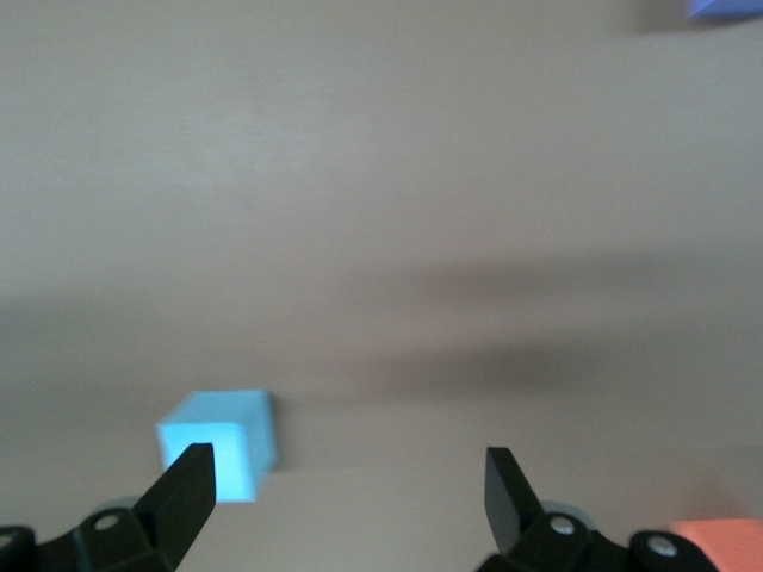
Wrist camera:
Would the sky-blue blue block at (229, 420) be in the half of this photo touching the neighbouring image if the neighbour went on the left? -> Yes
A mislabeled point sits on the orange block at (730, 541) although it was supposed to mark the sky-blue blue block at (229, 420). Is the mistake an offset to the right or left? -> Right
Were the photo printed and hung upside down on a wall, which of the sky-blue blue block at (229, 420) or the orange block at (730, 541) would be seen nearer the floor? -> The sky-blue blue block
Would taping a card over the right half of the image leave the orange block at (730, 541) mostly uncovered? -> No
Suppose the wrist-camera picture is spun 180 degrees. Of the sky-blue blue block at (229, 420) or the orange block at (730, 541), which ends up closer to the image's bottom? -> The sky-blue blue block
